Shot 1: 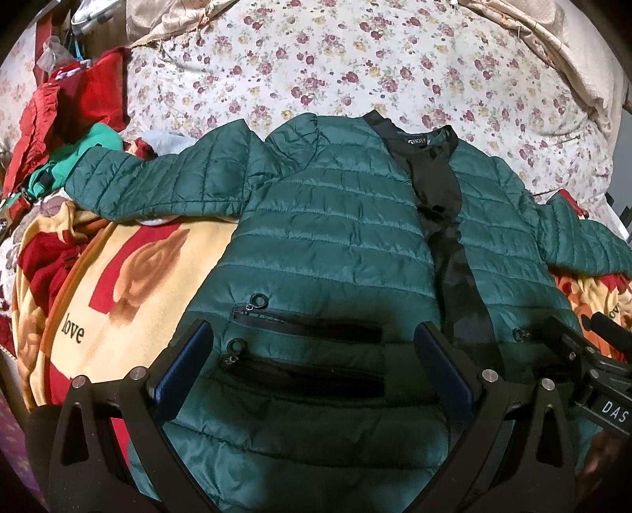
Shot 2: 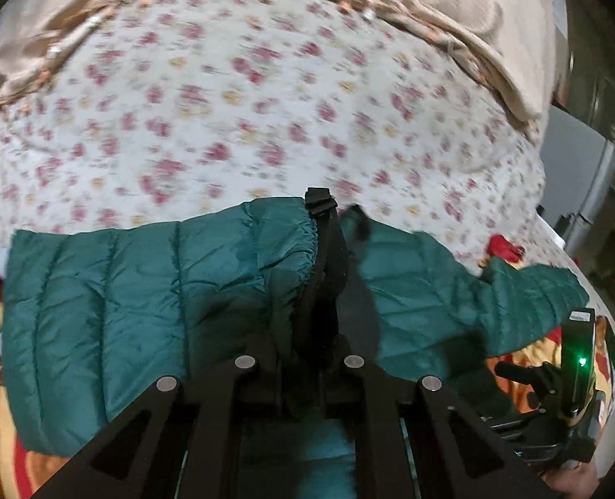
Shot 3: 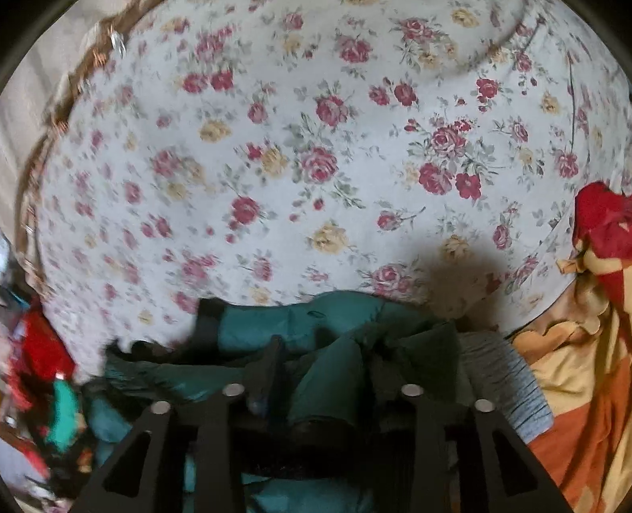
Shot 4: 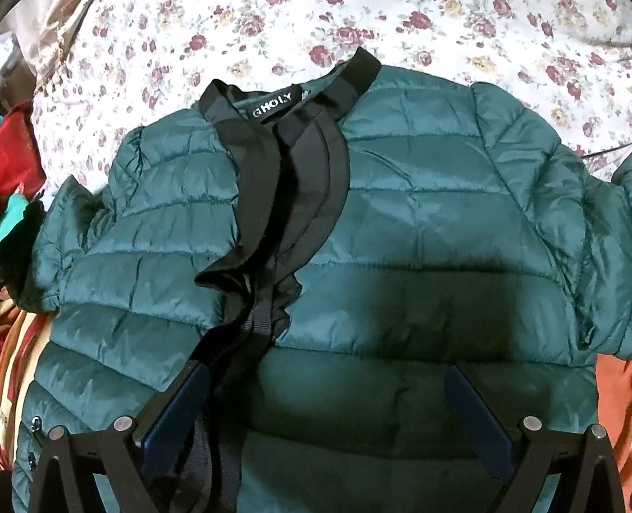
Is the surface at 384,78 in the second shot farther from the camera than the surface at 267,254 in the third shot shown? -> Yes
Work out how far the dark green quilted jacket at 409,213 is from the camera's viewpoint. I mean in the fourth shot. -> 16.1 centimeters
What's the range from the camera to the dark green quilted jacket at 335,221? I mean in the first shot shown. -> 26.3 centimeters
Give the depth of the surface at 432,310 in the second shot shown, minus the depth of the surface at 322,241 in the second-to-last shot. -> 11.0 centimeters
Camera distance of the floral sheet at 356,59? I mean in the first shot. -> 35.3 centimeters
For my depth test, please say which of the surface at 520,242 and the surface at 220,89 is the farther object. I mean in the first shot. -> The surface at 220,89
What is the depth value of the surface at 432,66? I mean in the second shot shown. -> 34.6 centimeters
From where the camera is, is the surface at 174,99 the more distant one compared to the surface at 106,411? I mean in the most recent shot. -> Yes
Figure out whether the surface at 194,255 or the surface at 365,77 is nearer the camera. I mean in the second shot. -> The surface at 194,255
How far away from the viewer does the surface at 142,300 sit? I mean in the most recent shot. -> 17.5 centimeters
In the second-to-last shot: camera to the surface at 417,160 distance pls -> 17.1 centimeters
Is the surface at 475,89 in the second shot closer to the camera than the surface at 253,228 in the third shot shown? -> No
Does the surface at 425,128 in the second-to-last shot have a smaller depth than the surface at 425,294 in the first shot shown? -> Yes
